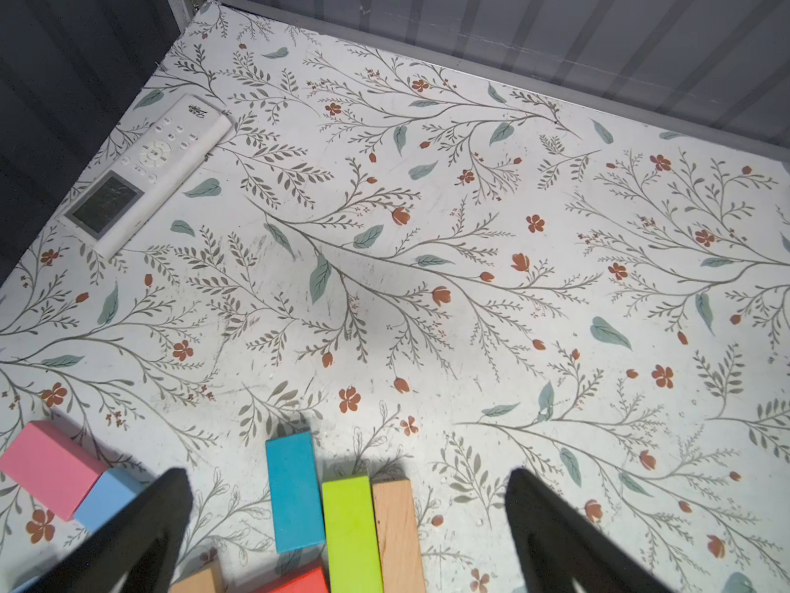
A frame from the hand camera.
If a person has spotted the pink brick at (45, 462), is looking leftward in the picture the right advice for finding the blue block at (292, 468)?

no

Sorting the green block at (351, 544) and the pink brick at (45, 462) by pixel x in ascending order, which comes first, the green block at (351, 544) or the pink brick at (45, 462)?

the pink brick

